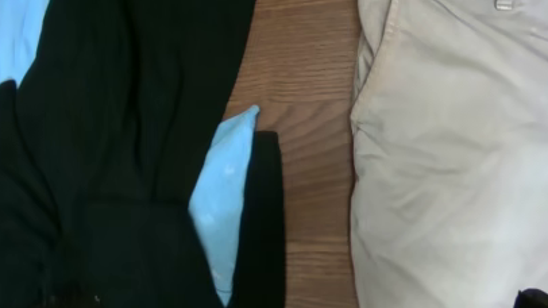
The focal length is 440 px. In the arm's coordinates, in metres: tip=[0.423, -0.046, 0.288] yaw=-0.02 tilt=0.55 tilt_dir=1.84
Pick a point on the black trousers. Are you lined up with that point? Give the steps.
Black trousers: pixel (130, 149)
Spot straight below the gripper: (361, 210)
Gap right in the picture: about -0.204 m
Gap up in the picture: about 0.053 m
Picture right, in the arm's axes = (cos(yaw), sin(yaw)) = (cos(-0.02), sin(-0.02)) = (1.000, -0.020)
Picture up, in the arm's axes = (-sin(yaw), cos(yaw)) = (0.020, 1.000)
Move = gap right * picture right + gap up * picture up = -0.204 * (1.000, -0.020) + 0.053 * (0.020, 1.000) = (-0.203, 0.057) m
Target = tip + move = (0.423, -0.046) + (-0.203, 0.057) = (0.220, 0.011) m
Distance to move = sqrt((-0.203)^2 + 0.057^2) = 0.211 m
Lined up (within 0.02 m)? 0.211 >= 0.02, so no
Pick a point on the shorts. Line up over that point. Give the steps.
Shorts: pixel (506, 177)
Spot straight below the gripper: (361, 210)
Gap right in the picture: about 0.121 m
Gap up in the picture: about 0.029 m
Picture right, in the arm's axes = (cos(yaw), sin(yaw)) = (cos(-0.02), sin(-0.02)) = (1.000, -0.020)
Picture up, in the arm's axes = (-sin(yaw), cos(yaw)) = (0.020, 1.000)
Move = gap right * picture right + gap up * picture up = 0.121 * (1.000, -0.020) + 0.029 * (0.020, 1.000) = (0.122, 0.027) m
Target = tip + move = (0.423, -0.046) + (0.122, 0.027) = (0.545, -0.019) m
Distance to move = sqrt(0.122^2 + 0.027^2) = 0.125 m
Lined up already (within 0.02 m)? 0.125 >= 0.02, so no
